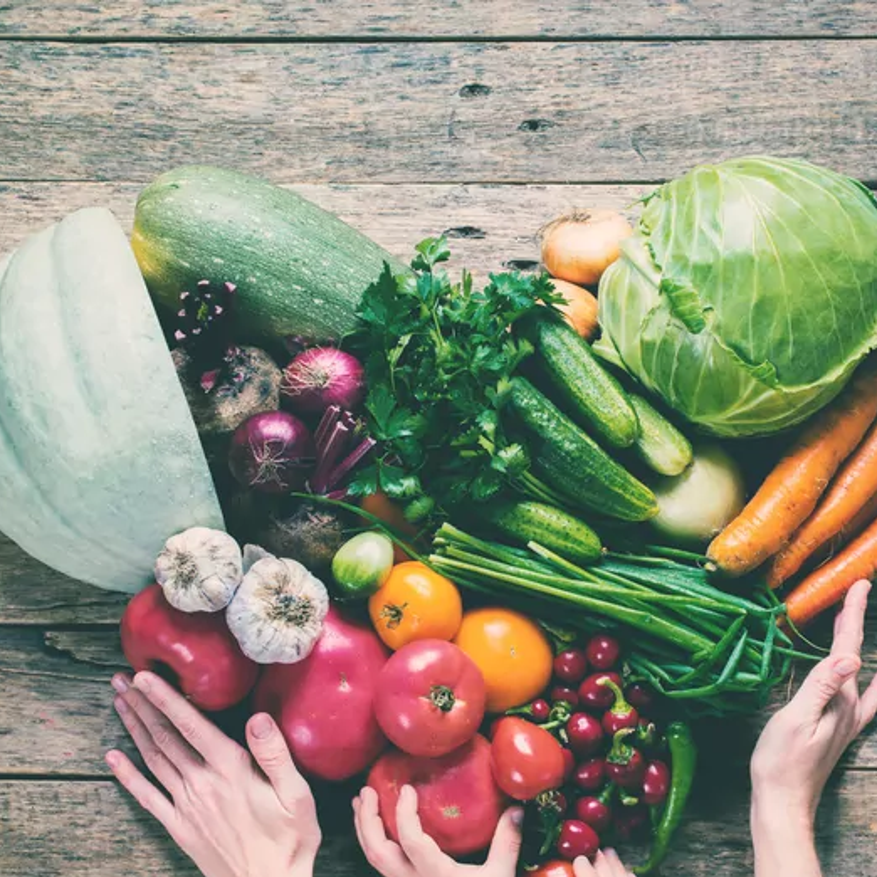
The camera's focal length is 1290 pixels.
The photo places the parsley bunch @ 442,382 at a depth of 32.2 inches.
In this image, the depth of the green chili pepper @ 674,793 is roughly 34.8 inches.
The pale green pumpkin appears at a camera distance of 31.4 inches.
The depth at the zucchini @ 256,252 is 33.7 inches.
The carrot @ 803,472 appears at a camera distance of 34.2 inches.
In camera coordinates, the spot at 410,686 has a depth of 32.1 inches.
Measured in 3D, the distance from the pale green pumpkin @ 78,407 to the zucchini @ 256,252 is 6.2 inches.
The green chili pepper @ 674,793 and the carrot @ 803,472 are 9.3 inches apart.
